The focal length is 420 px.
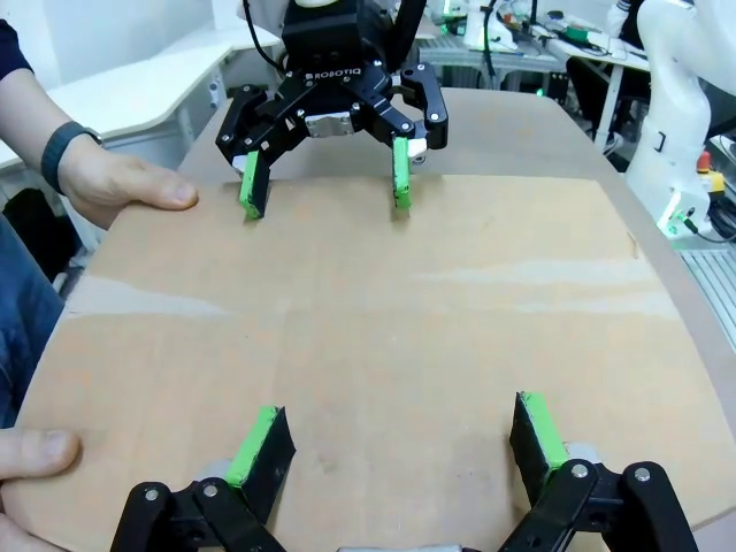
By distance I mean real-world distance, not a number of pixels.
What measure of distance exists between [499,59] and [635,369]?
1470 millimetres

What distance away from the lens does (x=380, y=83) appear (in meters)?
0.251

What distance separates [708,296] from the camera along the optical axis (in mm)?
485

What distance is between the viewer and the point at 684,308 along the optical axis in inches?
12.57

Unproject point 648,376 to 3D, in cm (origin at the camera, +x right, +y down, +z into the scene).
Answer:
(13.0, 4.4, 16.0)

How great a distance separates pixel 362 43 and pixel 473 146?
312 mm

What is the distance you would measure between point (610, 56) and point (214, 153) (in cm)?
151.7

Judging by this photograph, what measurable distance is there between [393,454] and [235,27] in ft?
6.220

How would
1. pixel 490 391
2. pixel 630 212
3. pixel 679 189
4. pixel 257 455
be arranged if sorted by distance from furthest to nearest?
pixel 679 189 → pixel 630 212 → pixel 490 391 → pixel 257 455

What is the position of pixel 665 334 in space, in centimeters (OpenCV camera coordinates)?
(15.3, 2.7, 17.6)

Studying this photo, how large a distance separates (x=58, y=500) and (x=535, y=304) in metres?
0.238

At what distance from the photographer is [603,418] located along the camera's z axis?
0.149 meters

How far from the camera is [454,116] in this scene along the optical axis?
1.907ft

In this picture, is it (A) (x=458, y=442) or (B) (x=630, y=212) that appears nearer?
(A) (x=458, y=442)

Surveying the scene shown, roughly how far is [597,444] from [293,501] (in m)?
0.119

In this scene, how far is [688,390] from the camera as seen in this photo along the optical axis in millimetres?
152

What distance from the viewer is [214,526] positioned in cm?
8.6

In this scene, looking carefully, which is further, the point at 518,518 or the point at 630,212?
the point at 630,212

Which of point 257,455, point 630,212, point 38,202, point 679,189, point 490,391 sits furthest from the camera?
point 38,202

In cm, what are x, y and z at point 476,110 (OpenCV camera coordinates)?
(16.9, -26.7, 59.9)

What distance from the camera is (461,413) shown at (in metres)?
0.157

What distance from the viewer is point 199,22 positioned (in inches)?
79.89
